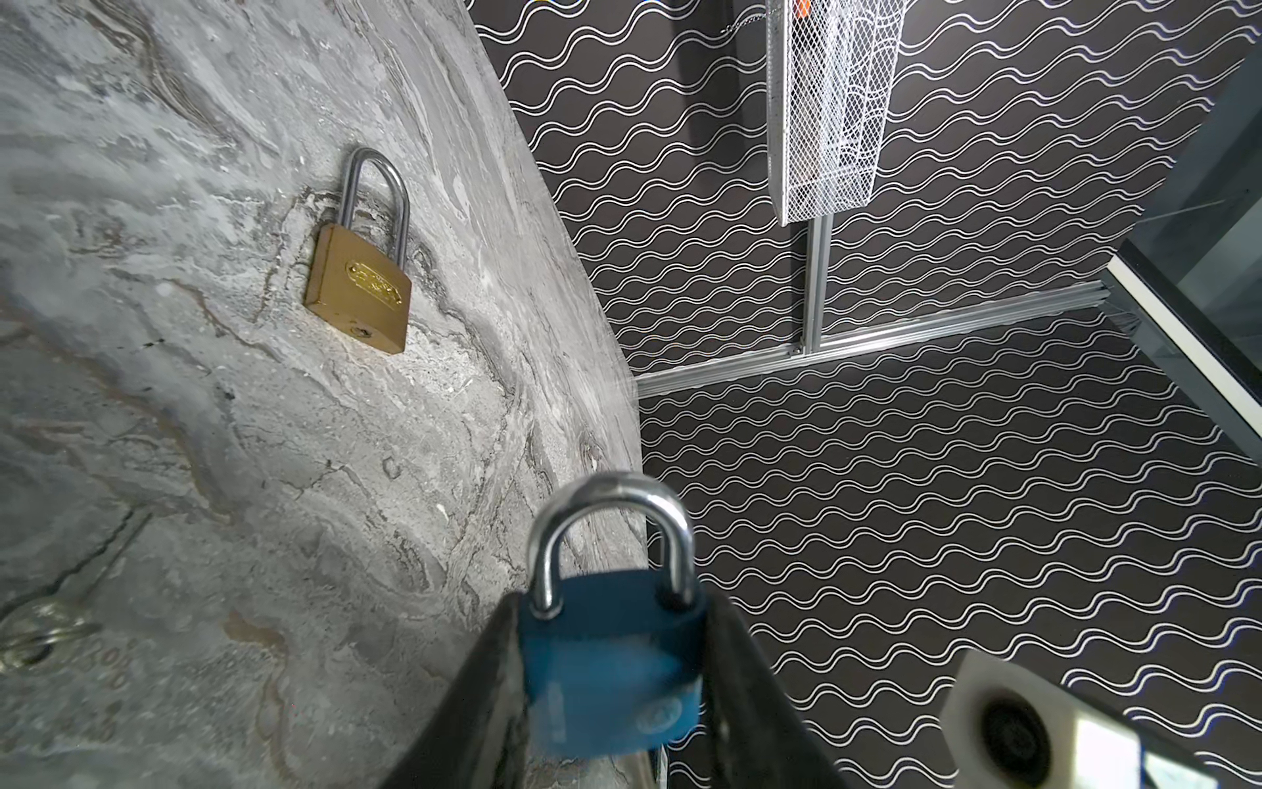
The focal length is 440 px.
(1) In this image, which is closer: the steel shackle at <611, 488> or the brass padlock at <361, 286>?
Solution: the steel shackle
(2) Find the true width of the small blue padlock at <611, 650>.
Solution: 3.6 centimetres
